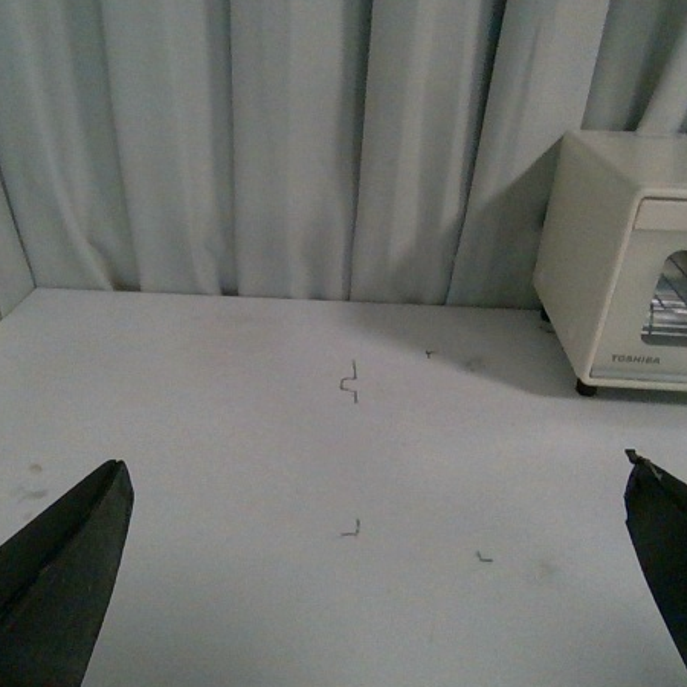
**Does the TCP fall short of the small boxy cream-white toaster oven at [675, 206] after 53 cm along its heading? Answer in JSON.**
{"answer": false}

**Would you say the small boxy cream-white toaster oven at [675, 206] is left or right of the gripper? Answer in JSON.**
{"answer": "right"}

